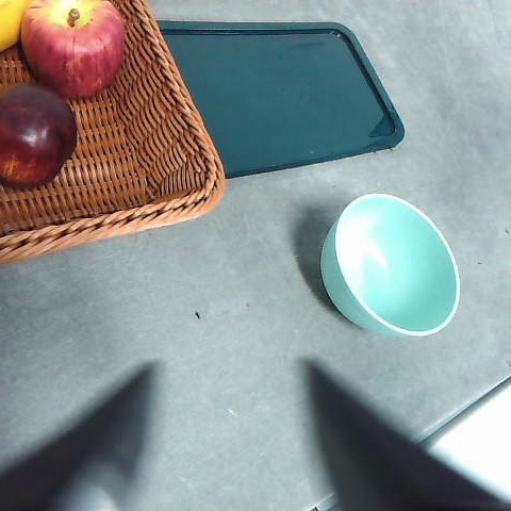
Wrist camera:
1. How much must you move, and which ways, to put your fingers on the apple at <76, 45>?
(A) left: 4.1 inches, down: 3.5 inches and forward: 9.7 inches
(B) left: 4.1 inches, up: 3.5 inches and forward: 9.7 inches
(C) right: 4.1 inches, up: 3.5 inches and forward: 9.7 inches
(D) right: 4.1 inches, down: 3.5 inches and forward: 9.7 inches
B
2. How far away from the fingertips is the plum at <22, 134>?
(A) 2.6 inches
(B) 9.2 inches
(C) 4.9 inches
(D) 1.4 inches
B
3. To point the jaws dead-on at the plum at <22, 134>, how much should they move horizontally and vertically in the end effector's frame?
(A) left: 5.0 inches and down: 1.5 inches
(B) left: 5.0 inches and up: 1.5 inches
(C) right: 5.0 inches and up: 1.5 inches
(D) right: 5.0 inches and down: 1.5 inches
B
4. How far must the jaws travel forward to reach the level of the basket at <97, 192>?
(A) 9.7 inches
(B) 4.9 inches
A
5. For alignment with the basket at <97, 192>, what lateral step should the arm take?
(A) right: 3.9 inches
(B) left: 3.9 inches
B
